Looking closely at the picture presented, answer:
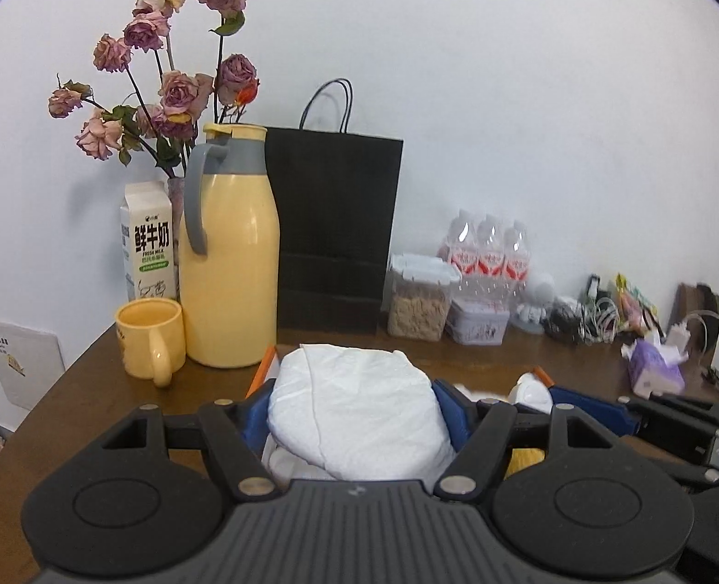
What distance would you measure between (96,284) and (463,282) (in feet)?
2.672

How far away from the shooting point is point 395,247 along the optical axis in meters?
0.678

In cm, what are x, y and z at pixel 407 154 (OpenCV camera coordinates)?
(9.2, -26.4, 61.8)

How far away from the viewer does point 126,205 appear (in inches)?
16.62

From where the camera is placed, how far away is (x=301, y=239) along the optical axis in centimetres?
54.8

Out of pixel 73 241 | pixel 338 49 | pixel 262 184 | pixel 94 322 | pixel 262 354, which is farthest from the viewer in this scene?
pixel 94 322

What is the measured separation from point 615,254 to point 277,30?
955mm

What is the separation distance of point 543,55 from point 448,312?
24.71 inches

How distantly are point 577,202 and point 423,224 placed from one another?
0.397m

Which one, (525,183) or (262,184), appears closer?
(262,184)

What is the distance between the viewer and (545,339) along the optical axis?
0.665 m

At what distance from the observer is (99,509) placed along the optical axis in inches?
1.56

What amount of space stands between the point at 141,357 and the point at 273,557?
0.416 metres

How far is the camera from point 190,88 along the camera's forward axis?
35.0 cm

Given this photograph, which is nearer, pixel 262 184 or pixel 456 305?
pixel 262 184

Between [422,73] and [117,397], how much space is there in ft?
2.395

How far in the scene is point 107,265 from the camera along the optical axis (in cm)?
61.7

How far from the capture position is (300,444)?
0.350 feet

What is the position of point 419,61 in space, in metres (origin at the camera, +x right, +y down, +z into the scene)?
(0.117, -0.450, 0.554)

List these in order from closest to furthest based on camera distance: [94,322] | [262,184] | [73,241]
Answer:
1. [262,184]
2. [73,241]
3. [94,322]

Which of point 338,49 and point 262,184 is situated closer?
point 262,184

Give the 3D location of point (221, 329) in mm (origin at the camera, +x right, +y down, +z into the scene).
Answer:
(-179, 48, 418)

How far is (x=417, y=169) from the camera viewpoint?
629 mm
